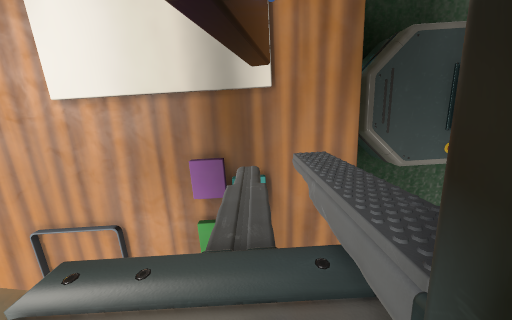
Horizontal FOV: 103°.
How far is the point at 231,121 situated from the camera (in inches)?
11.65

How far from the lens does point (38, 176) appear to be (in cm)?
31.1

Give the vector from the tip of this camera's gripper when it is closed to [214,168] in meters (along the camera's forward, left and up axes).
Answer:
(0.092, 0.053, 0.005)

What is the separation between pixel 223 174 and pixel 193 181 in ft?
0.15

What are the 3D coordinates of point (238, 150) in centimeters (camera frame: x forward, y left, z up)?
(30.6, 2.6, 1.4)

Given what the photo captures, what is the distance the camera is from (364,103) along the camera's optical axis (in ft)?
2.74

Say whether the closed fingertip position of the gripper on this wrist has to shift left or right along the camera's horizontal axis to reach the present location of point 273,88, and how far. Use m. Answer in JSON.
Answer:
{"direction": "right", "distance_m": 0.031}

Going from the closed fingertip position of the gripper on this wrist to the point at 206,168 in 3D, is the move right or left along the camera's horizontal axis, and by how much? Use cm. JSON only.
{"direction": "left", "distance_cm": 6.5}

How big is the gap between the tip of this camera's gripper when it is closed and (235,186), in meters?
0.05

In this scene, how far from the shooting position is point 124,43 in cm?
26.4

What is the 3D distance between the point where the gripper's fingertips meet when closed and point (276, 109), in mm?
129

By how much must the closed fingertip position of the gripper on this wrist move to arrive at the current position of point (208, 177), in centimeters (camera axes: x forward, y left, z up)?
(9.5, 6.3, -0.8)

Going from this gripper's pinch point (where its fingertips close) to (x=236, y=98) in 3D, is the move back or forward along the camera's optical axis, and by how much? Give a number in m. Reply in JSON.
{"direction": "forward", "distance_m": 0.081}

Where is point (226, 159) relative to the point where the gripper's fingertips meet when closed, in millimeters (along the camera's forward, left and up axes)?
(101, 37, 18)

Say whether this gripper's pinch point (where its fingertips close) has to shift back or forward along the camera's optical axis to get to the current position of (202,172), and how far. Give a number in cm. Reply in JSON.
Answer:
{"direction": "forward", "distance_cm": 9.3}

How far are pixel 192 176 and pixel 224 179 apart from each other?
0.05 m

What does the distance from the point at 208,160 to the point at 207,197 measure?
0.06m

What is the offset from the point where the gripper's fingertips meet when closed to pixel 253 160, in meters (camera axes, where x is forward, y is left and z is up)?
(0.102, -0.003, 0.017)

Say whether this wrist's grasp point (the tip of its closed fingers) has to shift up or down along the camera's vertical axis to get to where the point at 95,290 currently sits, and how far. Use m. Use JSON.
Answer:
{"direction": "down", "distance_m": 0.022}

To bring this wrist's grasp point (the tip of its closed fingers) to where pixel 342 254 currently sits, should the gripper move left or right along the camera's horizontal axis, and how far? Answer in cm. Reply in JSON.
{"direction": "right", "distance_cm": 3.6}
